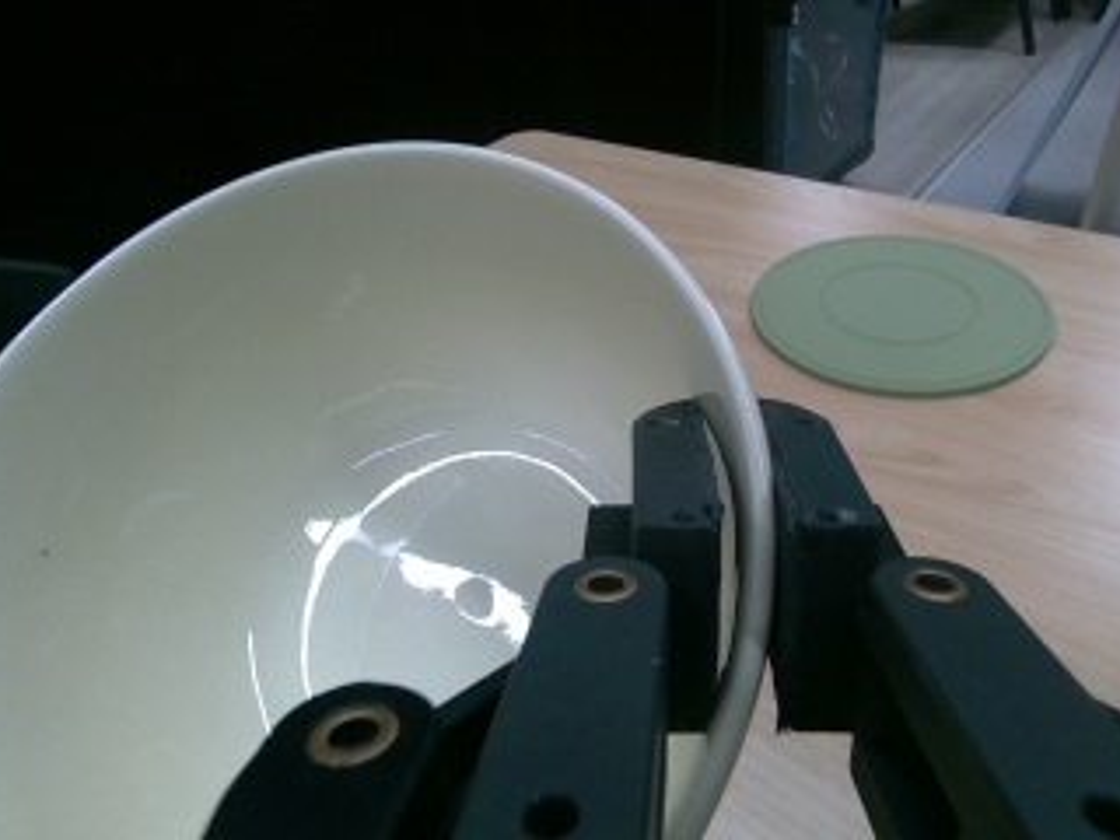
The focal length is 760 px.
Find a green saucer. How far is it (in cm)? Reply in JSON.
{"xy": [904, 316], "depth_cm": 40.9}
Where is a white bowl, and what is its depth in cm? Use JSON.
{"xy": [271, 463], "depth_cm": 16.2}
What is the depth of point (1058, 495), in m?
0.310
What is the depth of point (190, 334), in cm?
14.4
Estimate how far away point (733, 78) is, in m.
1.500
